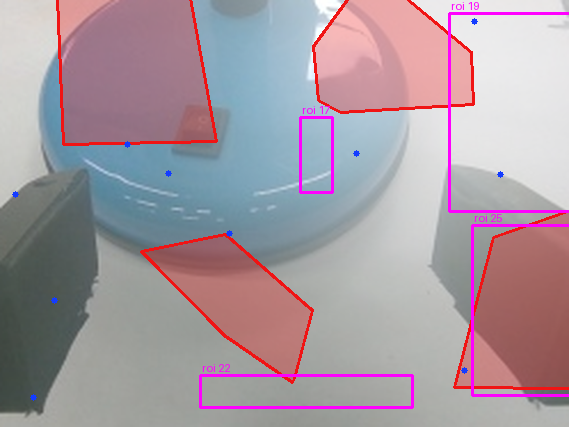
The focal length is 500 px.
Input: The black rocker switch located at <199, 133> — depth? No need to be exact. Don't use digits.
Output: sixteen centimetres
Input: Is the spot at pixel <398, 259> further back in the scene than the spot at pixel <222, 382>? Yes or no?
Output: yes
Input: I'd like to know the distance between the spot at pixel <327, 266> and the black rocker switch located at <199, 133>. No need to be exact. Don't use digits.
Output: six centimetres
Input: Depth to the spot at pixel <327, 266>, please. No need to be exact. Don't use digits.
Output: seventeen centimetres
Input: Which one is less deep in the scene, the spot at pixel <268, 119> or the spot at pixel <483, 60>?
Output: the spot at pixel <268, 119>
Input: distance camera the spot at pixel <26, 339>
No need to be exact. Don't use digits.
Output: seven centimetres
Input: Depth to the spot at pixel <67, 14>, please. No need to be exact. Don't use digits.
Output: twenty-three centimetres
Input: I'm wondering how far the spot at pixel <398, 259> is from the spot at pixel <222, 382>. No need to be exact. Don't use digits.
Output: seven centimetres
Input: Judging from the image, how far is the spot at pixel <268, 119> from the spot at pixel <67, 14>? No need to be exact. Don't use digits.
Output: fourteen centimetres
